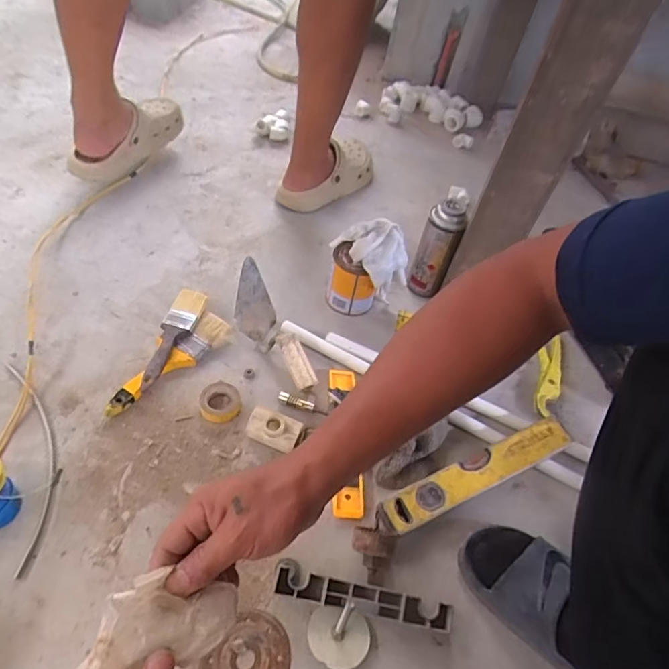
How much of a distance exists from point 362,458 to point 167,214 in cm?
81.6

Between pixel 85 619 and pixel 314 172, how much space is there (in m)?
0.88

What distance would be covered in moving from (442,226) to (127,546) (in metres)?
0.64

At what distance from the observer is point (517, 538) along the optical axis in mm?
607

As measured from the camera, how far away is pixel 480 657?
0.55m

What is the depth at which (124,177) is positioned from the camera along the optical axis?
1028 mm

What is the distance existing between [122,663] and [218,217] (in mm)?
842

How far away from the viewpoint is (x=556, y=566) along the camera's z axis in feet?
1.86

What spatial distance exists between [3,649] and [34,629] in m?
0.03

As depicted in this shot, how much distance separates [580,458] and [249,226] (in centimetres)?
72.4

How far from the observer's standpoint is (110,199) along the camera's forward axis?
1.01 meters

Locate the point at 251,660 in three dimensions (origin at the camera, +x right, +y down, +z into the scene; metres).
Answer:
(-0.086, 0.340, 0.506)

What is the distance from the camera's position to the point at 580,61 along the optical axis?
0.55 m

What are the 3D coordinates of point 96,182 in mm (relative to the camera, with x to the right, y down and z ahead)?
(-486, -310, 993)

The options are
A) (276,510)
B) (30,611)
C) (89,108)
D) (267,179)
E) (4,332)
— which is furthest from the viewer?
(267,179)

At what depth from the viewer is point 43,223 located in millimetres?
925

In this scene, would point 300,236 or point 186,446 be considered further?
point 300,236

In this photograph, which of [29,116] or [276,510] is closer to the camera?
[276,510]

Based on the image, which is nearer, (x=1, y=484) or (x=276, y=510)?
(x=276, y=510)

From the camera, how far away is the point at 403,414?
364 millimetres

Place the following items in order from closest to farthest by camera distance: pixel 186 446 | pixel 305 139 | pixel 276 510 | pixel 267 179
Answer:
pixel 276 510, pixel 186 446, pixel 305 139, pixel 267 179

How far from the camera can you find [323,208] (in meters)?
1.07

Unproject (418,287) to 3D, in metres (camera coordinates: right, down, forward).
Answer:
(0.156, -0.088, 0.902)
